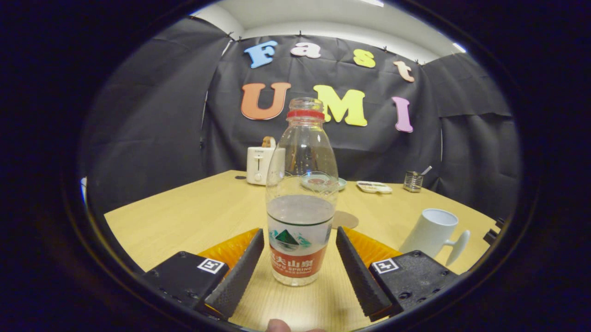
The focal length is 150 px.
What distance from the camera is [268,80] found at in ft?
2.627

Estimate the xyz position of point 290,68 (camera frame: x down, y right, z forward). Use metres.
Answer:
(-0.807, -0.061, 0.792)

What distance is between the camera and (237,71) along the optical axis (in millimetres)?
775

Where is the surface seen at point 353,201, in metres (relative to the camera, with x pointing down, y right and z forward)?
(0.107, 0.172, 0.454)

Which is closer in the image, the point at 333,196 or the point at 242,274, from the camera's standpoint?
the point at 242,274

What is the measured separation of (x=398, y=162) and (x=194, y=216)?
3.647 ft

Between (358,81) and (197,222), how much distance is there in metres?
1.186

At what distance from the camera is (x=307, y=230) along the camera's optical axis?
0.373 ft

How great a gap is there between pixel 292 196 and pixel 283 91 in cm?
91.9

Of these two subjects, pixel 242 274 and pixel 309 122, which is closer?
pixel 242 274

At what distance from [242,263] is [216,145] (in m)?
0.964

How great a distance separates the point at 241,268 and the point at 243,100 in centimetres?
99.8

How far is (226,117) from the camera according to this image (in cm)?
81.7

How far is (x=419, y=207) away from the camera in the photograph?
422mm

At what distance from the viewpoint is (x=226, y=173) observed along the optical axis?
27.84 inches

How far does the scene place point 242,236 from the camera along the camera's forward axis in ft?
0.405

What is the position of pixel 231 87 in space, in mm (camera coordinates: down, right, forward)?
(-648, -459, 786)

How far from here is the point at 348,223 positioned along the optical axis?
31.6 centimetres

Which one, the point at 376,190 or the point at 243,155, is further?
the point at 243,155

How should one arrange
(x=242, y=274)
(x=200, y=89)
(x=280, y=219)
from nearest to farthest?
(x=242, y=274), (x=280, y=219), (x=200, y=89)

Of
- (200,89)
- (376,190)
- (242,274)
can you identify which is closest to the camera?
(242,274)

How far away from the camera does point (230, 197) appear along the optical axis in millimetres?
402

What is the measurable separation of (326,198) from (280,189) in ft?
0.123
